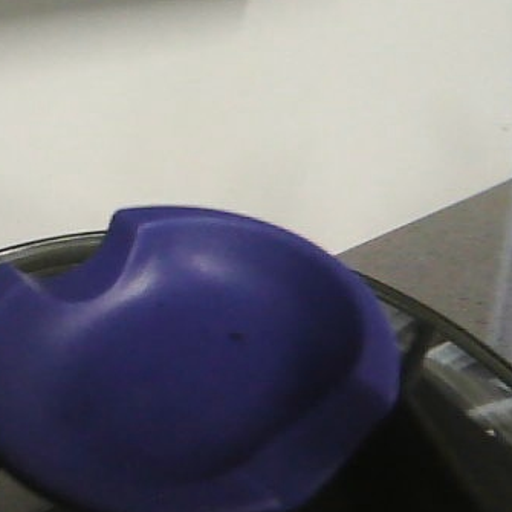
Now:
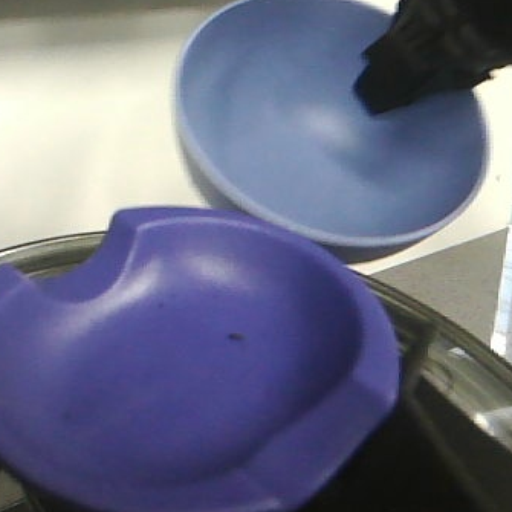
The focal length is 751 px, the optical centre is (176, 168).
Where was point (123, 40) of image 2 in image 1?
[134, 2]
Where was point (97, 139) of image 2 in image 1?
[108, 113]
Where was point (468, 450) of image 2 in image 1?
on the gripper
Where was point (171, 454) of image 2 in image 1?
moved
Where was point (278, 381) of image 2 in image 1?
moved
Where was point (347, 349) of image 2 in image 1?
on the gripper
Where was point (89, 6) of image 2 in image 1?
out of view
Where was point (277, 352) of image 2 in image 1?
moved
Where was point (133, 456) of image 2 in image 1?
moved
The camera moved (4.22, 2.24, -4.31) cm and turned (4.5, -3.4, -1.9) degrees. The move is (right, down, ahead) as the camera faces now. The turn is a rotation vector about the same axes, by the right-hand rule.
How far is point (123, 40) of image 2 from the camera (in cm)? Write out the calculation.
In image 1: (134, 2)
Lens distortion: small
With the camera's turn undone = (134, 2) rotated by (-4.5, 3.4, 1.9) degrees = (183, 63)
Parallax in x = 183 - 123 = 60 px
Pixels from centre = 183 - 176 = 7 px
Depth = (focal length * move right - pixels from centre * move ahead) / parallax = (751 * 4.22 - 7 * (-4.31)) / 60 = (3169.22 - (-30.17)) / 60 = 3199.39 / 60 = 53.3 cm
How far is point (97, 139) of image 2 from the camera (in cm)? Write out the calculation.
In image 1: (108, 113)
Lens distortion: small
With the camera's turn undone = (108, 113) rotated by (-4.5, 3.4, 1.9) degrees = (154, 171)
Parallax in x = 154 - 97 = 57 px
Pixels from centre = 154 - 176 = -22 px
Depth = (focal length * move right - pixels from centre * move ahead) / parallax = (751 * 4.22 - (-22) * (-4.31)) / 57 = (3169.22 - 94.82) / 57 = 3074.4 / 57 = 53.9 cm
